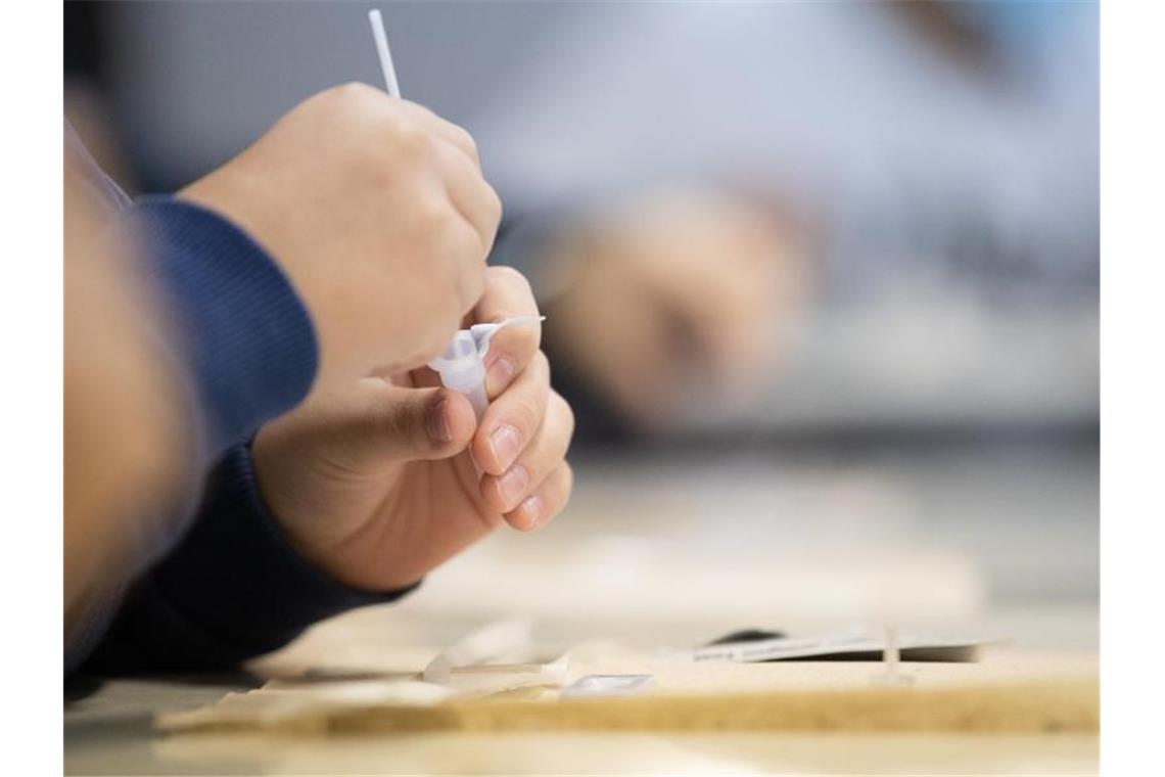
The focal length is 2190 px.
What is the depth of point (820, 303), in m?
0.889
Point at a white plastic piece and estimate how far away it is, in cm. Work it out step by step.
Position in the image: (473, 359)
Edges: (451, 389), (517, 316)
Size in the image = sqrt((517 - 451)**2 + (389 - 316)**2) = 98 px
Actual size ~ 3.5 cm
Distance = focal length * actual size / size in the image = 2190 * 3.5 / 98 = 78.2 cm
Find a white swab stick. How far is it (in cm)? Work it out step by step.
Position in the image: (383, 52)
Edges: (373, 8), (395, 97)
Size in the image = sqrt((395 - 373)**2 + (97 - 8)**2) = 92 px
Actual size ~ 3.3 cm
Distance = focal length * actual size / size in the image = 2190 * 3.3 / 92 = 78.6 cm
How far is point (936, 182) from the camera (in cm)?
88.3
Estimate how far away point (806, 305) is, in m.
0.890
